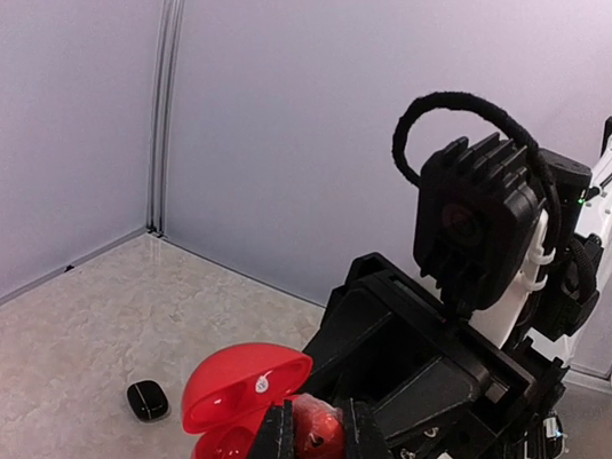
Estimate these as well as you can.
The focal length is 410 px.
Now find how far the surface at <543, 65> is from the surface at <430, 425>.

58 cm

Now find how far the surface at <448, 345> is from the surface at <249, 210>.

68 cm

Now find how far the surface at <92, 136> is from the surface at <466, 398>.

74 cm

